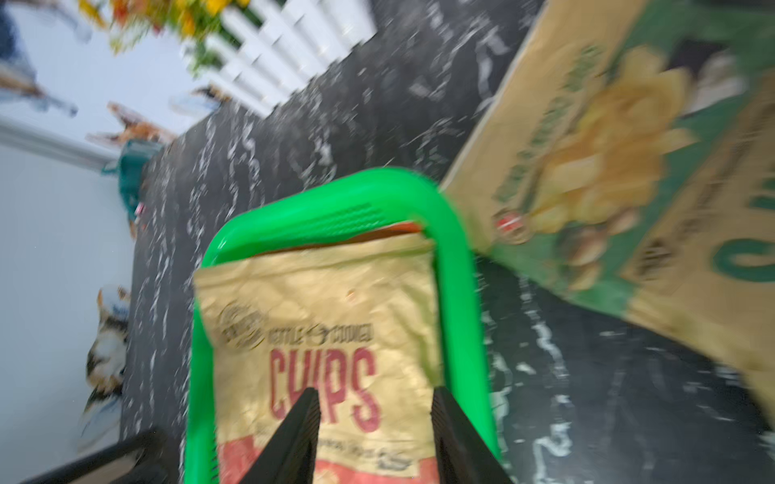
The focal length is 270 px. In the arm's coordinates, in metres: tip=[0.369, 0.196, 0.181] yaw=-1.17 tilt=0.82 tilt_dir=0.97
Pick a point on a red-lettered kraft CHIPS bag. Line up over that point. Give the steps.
Red-lettered kraft CHIPS bag: at (324, 318)
Where the gripper would land: (377, 399)
Offset right in the image ≈ -0.106 m
Offset up in the image ≈ 0.019 m
Image right, in the arm's axes = (cos(yaw), sin(yaw)) = (cos(-1.17), sin(-1.17)) = (0.390, -0.921)
Image up, in the arm's axes = (-sin(yaw), cos(yaw)) = (0.921, 0.390)
Move = offset right * image right + offset up * image up = -0.106 * (0.390, -0.921) + 0.019 * (0.921, 0.390) = (-0.024, 0.105) m
Target = tip + move = (0.369, 0.196) + (-0.024, 0.105) = (0.345, 0.301) m
Distance to move = sqrt((-0.024)^2 + 0.105^2) = 0.108 m
Lined up to begin with (within 0.02 m)? 0.108 >= 0.02, so no
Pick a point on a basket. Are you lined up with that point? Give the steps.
Basket: at (380, 197)
Where the gripper would land: (377, 399)
Offset right in the image ≈ -0.040 m
Offset up in the image ≈ 0.102 m
Image right, in the arm's axes = (cos(yaw), sin(yaw)) = (cos(-1.17), sin(-1.17)) = (0.390, -0.921)
Image up, in the arm's axes = (-sin(yaw), cos(yaw)) = (0.921, 0.390)
Move = offset right * image right + offset up * image up = -0.040 * (0.390, -0.921) + 0.102 * (0.921, 0.390) = (0.078, 0.077) m
Target = tip + move = (0.369, 0.196) + (0.078, 0.077) = (0.447, 0.273) m
Distance to move = sqrt(0.078^2 + 0.077^2) = 0.110 m
Lined up (within 0.02 m)? 0.110 >= 0.02, so no
